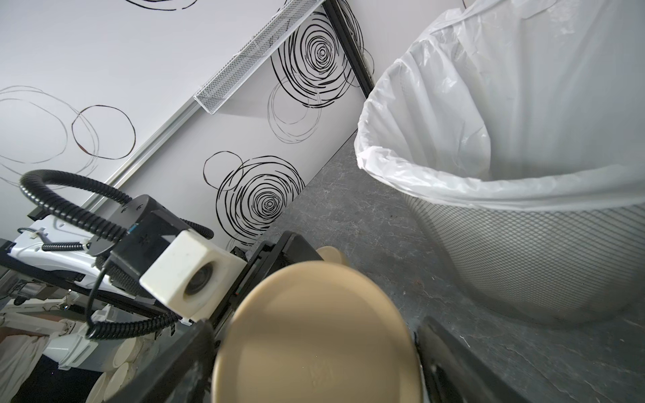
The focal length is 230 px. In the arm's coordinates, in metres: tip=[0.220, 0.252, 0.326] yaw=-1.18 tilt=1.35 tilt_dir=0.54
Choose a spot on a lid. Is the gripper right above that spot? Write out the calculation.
Lid: pixel (319, 340)
Going straight down, the gripper lands at: (317, 329)
Error right in the image ≈ 0.000 m
Error up in the image ≈ -0.003 m
Image right, in the arm's axes = (cos(yaw), sin(yaw)) = (cos(-1.18), sin(-1.18)) = (0.381, -0.925)
Image up, in the arm's axes = (-sin(yaw), cos(yaw)) = (0.925, 0.381)
Move = error right × image right + error up × image up = 0.000 × (0.381, -0.925) + (-0.003) × (0.925, 0.381) = (-0.003, -0.001) m
New position = tip + move = (0.220, 0.252) + (-0.003, -0.001) = (0.217, 0.251) m
Length of the move = √((-0.003)² + (-0.001)²) = 0.003 m
Lined up (within 0.02 m)? 0.003 < 0.02, so yes
